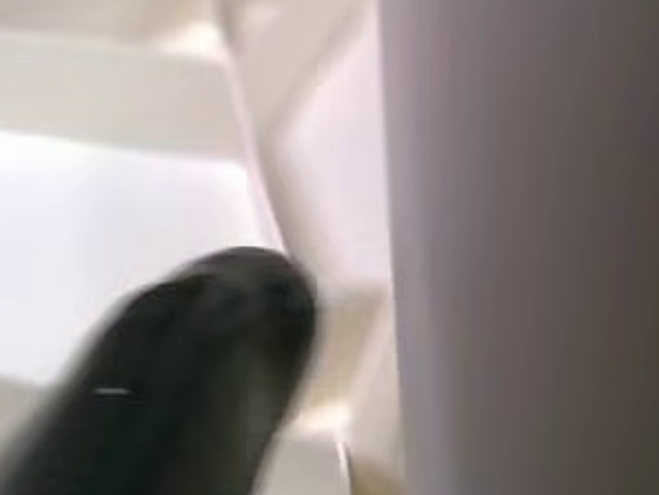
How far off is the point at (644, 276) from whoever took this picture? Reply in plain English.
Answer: Looks like 57mm.
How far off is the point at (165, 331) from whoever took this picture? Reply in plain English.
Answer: Looks like 78mm.
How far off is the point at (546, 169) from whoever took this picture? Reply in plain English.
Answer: Looks like 56mm.
